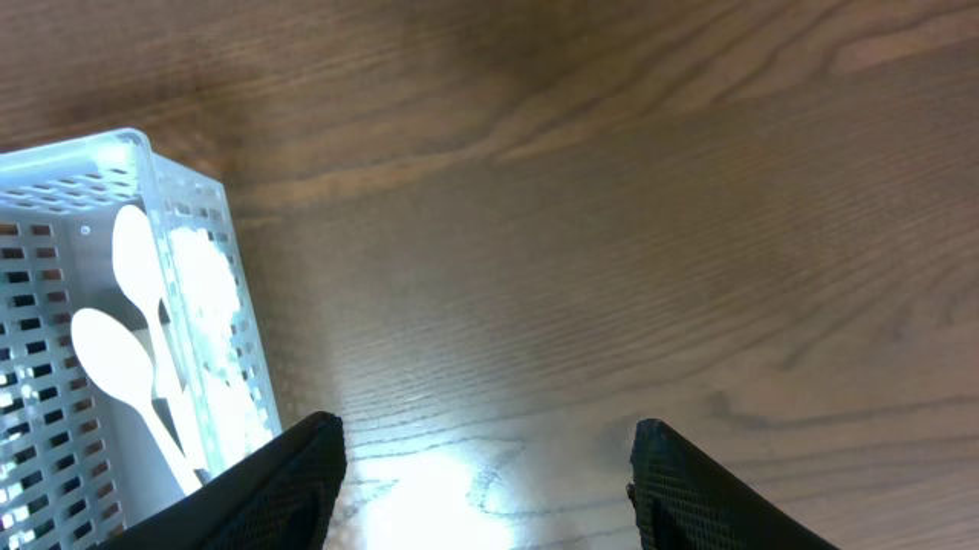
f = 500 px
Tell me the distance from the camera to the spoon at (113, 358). Approx. 0.294 m
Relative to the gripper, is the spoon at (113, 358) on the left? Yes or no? Yes
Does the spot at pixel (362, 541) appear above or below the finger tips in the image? Below
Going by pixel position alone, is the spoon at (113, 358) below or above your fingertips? Above
